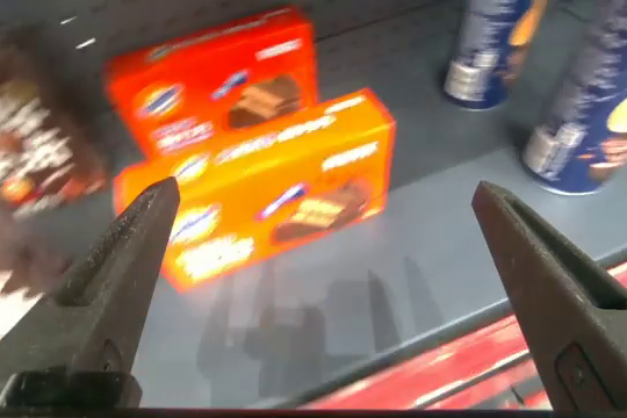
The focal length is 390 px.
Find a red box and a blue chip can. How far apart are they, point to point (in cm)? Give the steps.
Red box: pixel (196, 87), depth ≈ 33.9 cm
Blue chip can: pixel (501, 21), depth ≈ 31.2 cm
Offset across the image ≈ 25.5 cm
Depth offset = 33.9 - 31.2 = 2.7 cm
Total distance = √(offset across the image² + depth offset²) = √(25.5² + 2.7²) = 25.6 cm
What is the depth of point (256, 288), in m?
0.297
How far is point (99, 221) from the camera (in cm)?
35.3
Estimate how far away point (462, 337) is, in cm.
26.4
